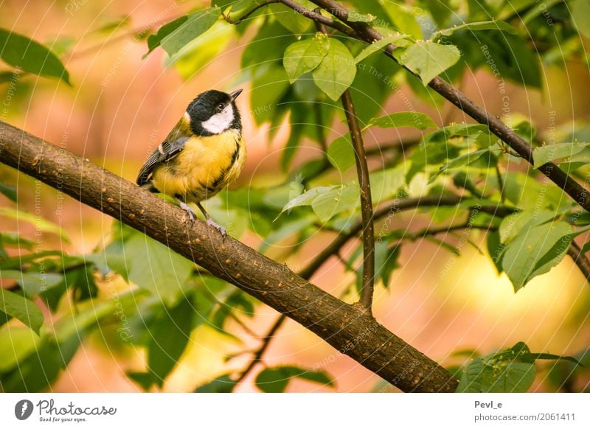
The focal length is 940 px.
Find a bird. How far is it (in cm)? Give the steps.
Location: (199, 154)
Opposite edges: (174, 198), (237, 89)
Size in pixels = sqrt((237 - 174)**2 + (198 - 89)**2) = 126 px
Actual size ~ 8.2 cm
Distance from the camera = focal length * actual size / size in pixels = 940 * 8.2 / 126 = 61.2 cm
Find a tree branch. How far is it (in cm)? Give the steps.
Location: (365, 198)
Opposite edges: (316, 10), (372, 313)
Size in pixels = sqrt((372 - 316)**2 + (313 - 10)**2) = 308 px
Actual size ~ 17.9 cm
Distance from the camera = focal length * actual size / size in pixels = 940 * 17.9 / 308 = 54.6 cm
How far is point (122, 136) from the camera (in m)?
0.640
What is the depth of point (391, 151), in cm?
68.4
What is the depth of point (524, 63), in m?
0.631
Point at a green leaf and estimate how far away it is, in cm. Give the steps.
Location: (169, 339)
Opposite edges: (154, 380), (184, 297)
Size in pixels = sqrt((184 - 154)**2 + (380 - 297)**2) = 88 px
Actual size ~ 5.6 cm
Distance from the camera = focal length * actual size / size in pixels = 940 * 5.6 / 88 = 59.8 cm
